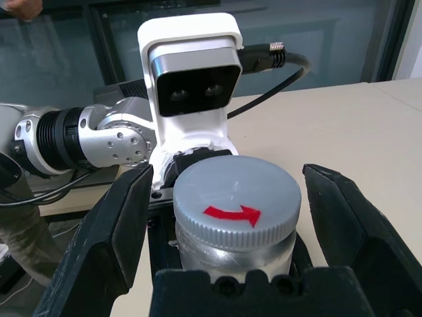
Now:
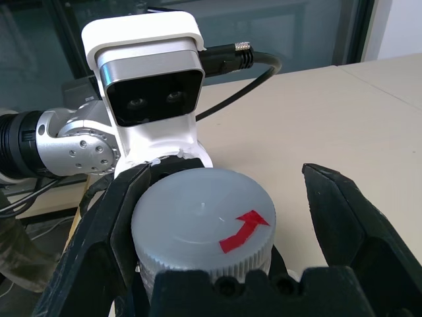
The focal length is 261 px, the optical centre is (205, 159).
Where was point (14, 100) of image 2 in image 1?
[48, 102]
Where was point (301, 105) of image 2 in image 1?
[329, 120]
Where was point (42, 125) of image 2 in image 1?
[83, 119]
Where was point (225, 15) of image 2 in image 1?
[254, 29]
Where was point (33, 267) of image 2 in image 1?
[52, 264]
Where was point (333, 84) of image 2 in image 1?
[363, 100]
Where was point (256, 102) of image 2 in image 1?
[283, 114]
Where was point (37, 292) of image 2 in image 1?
hidden
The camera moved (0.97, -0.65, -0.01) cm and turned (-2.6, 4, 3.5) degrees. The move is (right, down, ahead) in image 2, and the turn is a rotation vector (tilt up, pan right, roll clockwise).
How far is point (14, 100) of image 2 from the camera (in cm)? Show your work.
In image 1: (48, 102)
Lens distortion: small
Without the rotation = (48, 102) rotated by (2.6, -4, -3.5) degrees = (16, 97)
Shift in y = 97 − 100 = -3 px, too small to triangulate
Estimated depth ≈ 99.0 cm
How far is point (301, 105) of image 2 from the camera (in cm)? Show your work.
In image 1: (329, 120)
Lens distortion: small
Without the rotation = (329, 120) rotated by (2.6, -4, -3.5) degrees = (305, 102)
Shift in x = 305 − 301 = 4 px, too small to triangulate
Estimated depth ≈ 51.5 cm
